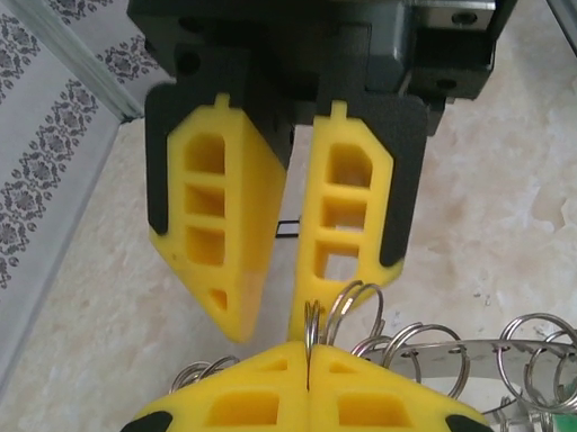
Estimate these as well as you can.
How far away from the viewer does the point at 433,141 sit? 18.7in.
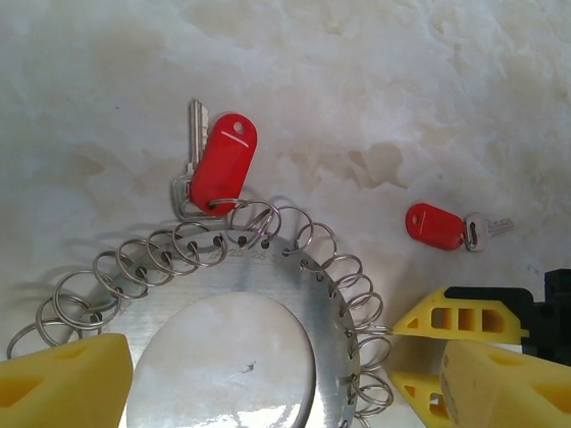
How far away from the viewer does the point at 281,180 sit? 7.7in.
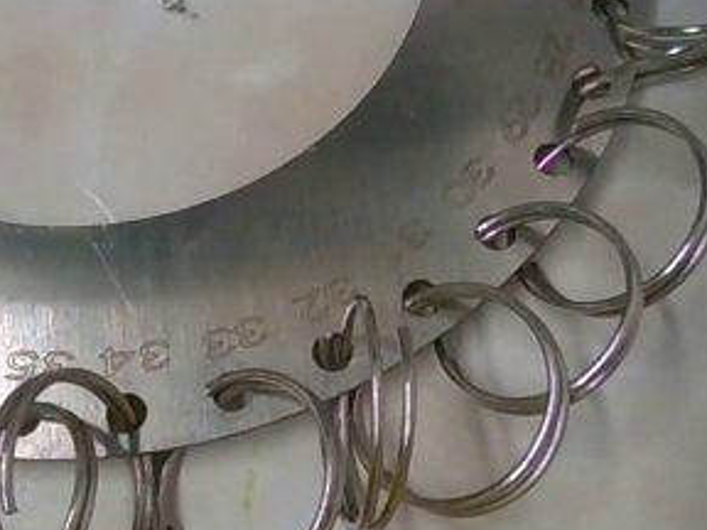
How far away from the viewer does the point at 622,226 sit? 4.5in.
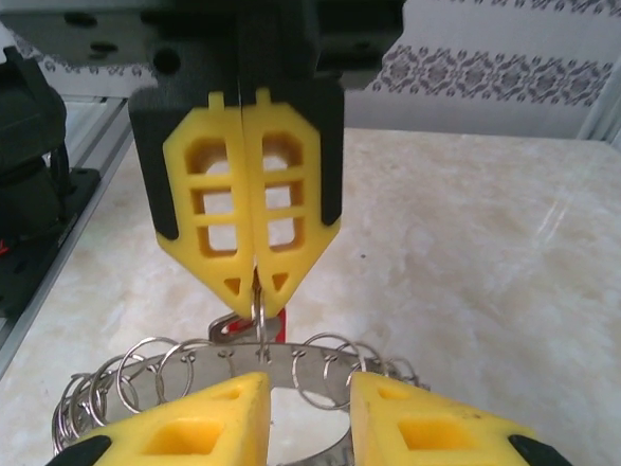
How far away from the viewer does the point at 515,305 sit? 14.2in.
